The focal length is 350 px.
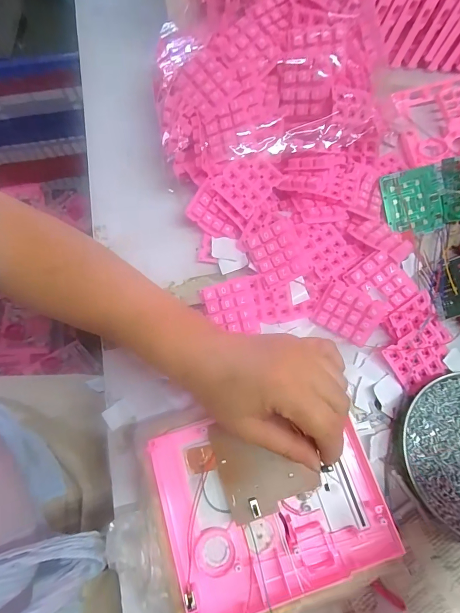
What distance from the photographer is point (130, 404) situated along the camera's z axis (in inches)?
12.83

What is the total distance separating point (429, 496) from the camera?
291mm

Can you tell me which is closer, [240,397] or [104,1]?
[240,397]

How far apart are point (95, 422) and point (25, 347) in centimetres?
70.4

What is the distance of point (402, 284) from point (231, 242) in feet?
0.580

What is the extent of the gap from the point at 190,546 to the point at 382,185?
15.08 inches

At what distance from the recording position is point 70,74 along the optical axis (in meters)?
0.860

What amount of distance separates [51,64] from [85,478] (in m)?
0.949

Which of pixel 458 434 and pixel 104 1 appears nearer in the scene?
pixel 458 434

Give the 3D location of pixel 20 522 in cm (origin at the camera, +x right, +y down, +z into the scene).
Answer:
(-14.4, 14.9, 23.8)

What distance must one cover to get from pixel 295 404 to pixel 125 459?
0.185 metres

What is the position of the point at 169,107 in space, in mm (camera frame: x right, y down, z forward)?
(-62, -205, 356)

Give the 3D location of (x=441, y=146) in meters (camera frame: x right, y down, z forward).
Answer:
(0.254, -0.193, 0.415)

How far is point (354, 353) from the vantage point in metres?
0.346

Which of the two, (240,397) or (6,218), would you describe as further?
(6,218)

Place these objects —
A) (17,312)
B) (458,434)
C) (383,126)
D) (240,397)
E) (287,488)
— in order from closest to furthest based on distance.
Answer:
(240,397) → (287,488) → (458,434) → (383,126) → (17,312)

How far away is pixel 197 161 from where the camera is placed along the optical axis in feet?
1.161

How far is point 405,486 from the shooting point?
302 mm

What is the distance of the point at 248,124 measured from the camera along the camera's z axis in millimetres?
352

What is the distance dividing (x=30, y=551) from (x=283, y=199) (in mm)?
366

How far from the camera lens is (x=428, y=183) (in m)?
0.380

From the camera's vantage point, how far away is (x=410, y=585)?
0.918ft

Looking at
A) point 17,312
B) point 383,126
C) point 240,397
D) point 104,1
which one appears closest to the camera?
point 240,397
